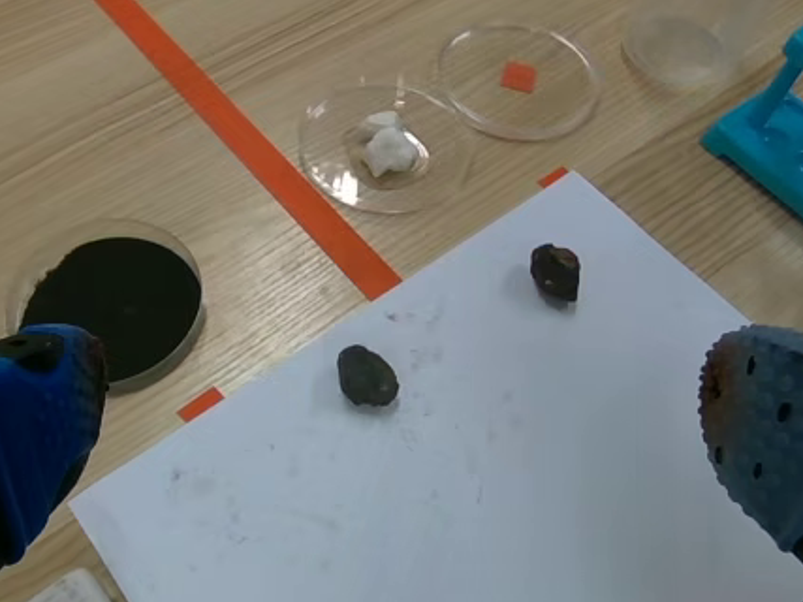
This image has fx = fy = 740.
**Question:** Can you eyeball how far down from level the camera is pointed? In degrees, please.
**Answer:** 56°

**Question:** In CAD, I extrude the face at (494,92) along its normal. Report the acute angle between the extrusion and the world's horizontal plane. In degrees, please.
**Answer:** 90°

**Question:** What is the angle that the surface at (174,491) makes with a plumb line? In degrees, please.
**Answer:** 90°

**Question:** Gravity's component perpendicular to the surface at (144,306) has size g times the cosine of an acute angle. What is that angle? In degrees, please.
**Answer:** 2°

